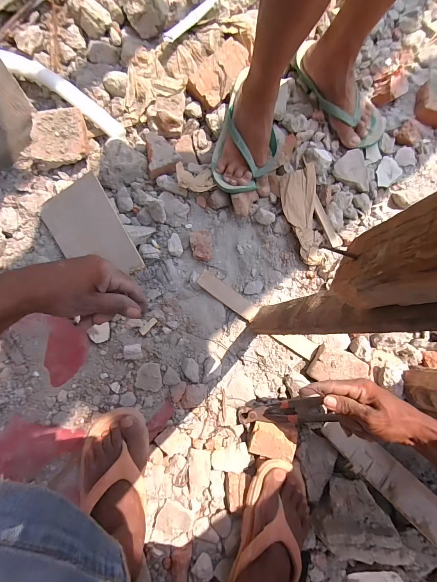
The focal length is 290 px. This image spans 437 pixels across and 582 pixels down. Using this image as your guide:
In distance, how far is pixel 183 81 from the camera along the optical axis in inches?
24.50

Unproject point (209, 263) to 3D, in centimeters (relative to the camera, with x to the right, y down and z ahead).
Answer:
(-1.9, -5.9, 60.3)

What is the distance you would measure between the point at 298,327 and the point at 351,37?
1.807ft

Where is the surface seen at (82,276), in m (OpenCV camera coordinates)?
(-0.145, -0.016, 0.308)

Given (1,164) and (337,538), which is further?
(1,164)

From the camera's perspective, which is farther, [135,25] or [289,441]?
[135,25]

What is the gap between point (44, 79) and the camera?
1.954 ft

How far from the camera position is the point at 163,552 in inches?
19.37

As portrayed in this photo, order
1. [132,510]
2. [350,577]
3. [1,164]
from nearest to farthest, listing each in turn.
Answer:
1. [132,510]
2. [350,577]
3. [1,164]

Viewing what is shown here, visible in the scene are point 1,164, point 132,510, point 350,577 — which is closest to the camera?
point 132,510

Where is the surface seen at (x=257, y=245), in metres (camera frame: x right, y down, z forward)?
(0.084, -0.098, 0.615)

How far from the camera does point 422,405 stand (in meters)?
0.497

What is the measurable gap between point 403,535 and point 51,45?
1203 mm

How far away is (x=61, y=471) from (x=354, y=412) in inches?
19.57

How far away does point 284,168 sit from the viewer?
0.625 meters

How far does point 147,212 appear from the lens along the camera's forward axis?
23.02 inches

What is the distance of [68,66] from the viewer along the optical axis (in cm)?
63.4

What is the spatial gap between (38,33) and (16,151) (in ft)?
0.829

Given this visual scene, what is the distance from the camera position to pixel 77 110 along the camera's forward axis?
583 mm

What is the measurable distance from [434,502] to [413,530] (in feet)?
0.210

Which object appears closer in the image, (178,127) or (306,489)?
(306,489)

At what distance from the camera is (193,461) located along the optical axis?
0.527 m

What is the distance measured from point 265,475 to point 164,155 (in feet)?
2.064
